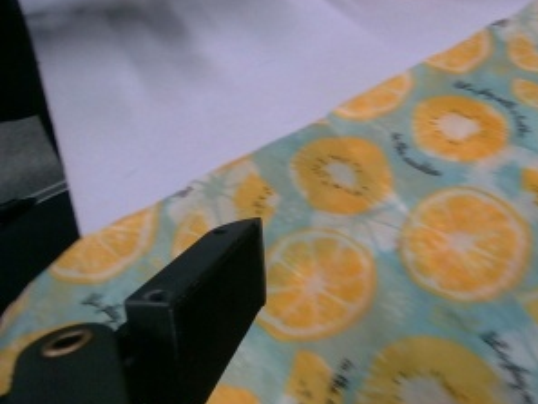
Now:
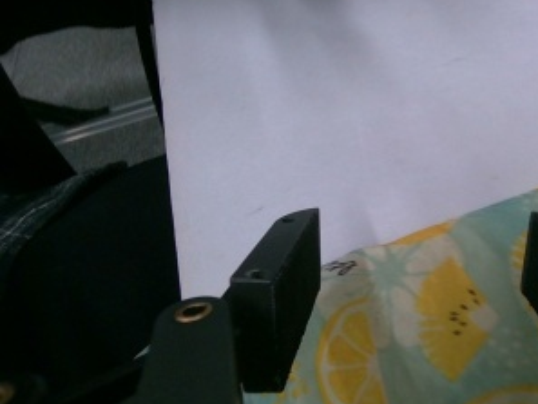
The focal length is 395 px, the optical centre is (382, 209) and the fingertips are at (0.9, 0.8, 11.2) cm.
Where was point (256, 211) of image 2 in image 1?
[132, 172]
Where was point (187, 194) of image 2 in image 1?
[79, 176]
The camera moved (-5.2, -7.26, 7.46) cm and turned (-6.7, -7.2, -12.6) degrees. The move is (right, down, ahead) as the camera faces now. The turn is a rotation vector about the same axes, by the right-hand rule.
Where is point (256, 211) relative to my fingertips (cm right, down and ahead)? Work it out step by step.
In image 1: (132, 172)
Lens distortion: small
Corrected for the turn = (132, 172) rotated by (6.7, 7.2, 12.6) degrees = (209, 82)
Disparity in y = 82 − 211 = -129 px
Pixels from centre = 82 − 209 = -127 px
Depth = (focal length × move down − pixels from centre × move ahead) ÷ disparity = (395 × (-7.26) − (-127) × 7.46) ÷ (-129) = (-2867.7 − (-947.42)) ÷ (-129) = -1920.28 ÷ (-129) = 14.9 cm
Right of the camera = (x − centre x) × depth ÷ focal length = (256 − 382) × 14.9 ÷ 395 = -4.8 cm
Down from the camera = (y − centre y) × depth ÷ focal length = (211 − 209) × 14.9 ÷ 395 = 0.1 cm
Offset = (right, down, depth) − fingertips = (-4.8, 0.1, 14.9) − (0.9, 0.8, 11.2) = (-5.7, -0.7, 3.7) cm
Between the fingers? no
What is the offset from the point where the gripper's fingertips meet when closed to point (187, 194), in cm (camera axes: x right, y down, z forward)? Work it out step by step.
In image 1: (79, 176)
Lens distortion: small
Corrected for the turn = (79, 176) rotated by (6.7, 7.2, 12.6) degrees = (163, 77)
Disparity in y = 77 − 194 = -117 px
Pixels from centre = 77 − 209 = -132 px
Depth = (focal length × move down − pixels from centre × move ahead) ÷ disparity = (395 × (-7.26) − (-132) × 7.46) ÷ (-117) = (-2867.7 − (-984.72)) ÷ (-117) = -1882.98 ÷ (-117) = 16.1 cm
Right of the camera = (x − centre x) × depth ÷ focal length = (187 − 382) × 16.1 ÷ 395 = -7.9 cm
Down from the camera = (y − centre y) × depth ÷ focal length = (194 − 209) × 16.1 ÷ 395 = -0.6 cm
Offset = (right, down, depth) − fingertips = (-7.9, -0.6, 16.1) − (0.9, 0.8, 11.2) = (-8.8, -1.4, 4.9) cm
Between the fingers? no
